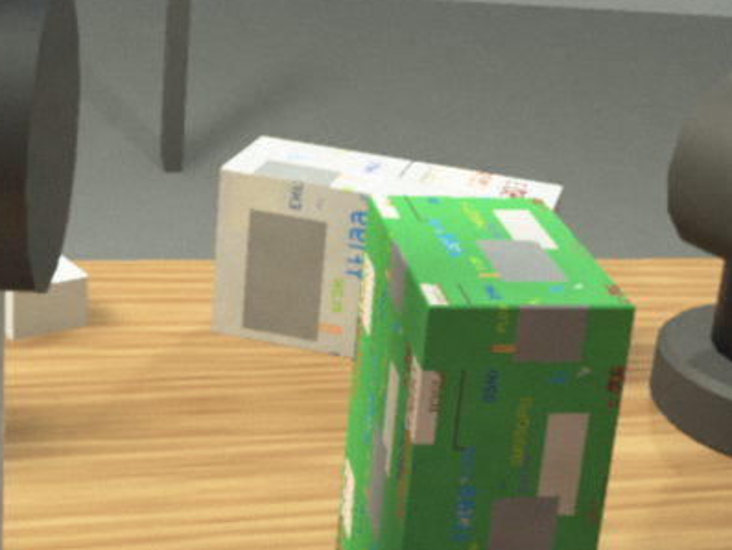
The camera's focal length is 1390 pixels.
Along the camera's viewing axis, the box located at (476, 456) is 43.0cm out.
The camera sees the spot at pixel (277, 244) at a depth of 70.9cm.
The depth of the spot at pixel (194, 239) is 274.2cm.
Relative to the camera, the spot at pixel (443, 506) sits at a depth of 43.4cm.
The spot at pixel (703, 117) appears at a camera distance of 65.4cm.
The straight-line distance between the spot at pixel (277, 244) and the box located at (476, 456) is 29.9cm.
The spot at pixel (194, 239) and the spot at pixel (443, 506) are 233.9cm apart.
Relative to the camera, the spot at pixel (235, 419) sits at a depth of 65.3cm.
